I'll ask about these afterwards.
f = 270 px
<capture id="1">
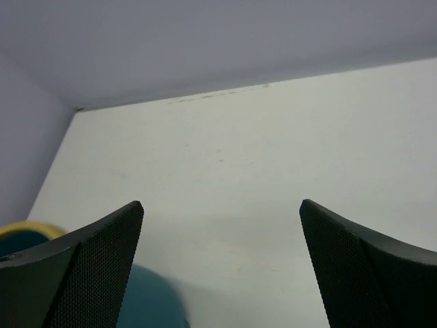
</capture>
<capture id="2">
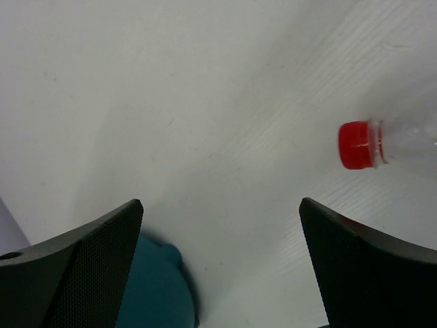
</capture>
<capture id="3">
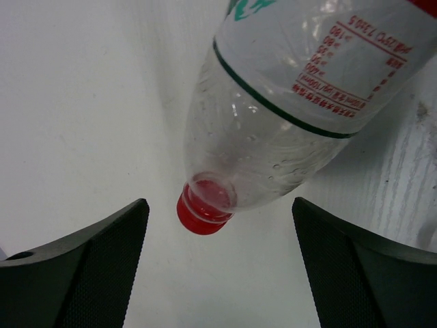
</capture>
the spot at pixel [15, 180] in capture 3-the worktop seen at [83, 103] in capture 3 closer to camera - the worktop seen at [83, 103] in capture 3
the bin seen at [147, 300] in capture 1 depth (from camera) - 18.9 inches
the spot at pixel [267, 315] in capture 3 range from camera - 10.0 inches
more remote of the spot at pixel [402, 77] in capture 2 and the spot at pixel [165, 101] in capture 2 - the spot at pixel [165, 101] in capture 2
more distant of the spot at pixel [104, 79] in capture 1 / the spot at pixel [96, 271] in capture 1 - the spot at pixel [104, 79] in capture 1
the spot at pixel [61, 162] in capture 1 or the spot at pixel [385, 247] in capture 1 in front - the spot at pixel [385, 247] in capture 1
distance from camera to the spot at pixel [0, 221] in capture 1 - 28.7 inches
